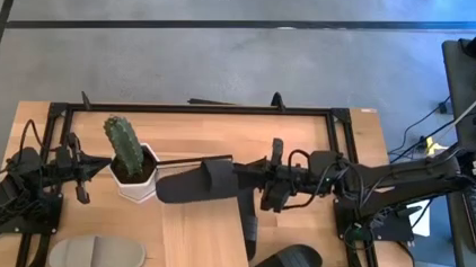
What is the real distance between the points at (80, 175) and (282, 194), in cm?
48.4
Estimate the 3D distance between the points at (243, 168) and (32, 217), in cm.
57.0
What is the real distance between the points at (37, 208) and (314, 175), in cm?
68.5
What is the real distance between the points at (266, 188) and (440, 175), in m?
0.341
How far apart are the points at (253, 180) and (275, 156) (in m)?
0.104
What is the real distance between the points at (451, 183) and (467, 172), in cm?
4.5
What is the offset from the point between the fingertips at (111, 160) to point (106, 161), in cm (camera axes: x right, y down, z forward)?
-0.9, 0.3, -0.9
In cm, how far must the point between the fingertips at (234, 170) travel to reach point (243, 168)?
2.2
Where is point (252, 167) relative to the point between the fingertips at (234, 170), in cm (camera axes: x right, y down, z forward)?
3.9, -0.8, -1.3
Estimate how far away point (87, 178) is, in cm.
89.6
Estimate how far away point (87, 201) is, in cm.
87.7
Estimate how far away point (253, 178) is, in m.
0.816
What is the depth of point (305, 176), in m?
0.778
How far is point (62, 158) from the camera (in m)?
0.836
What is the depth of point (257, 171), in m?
0.795
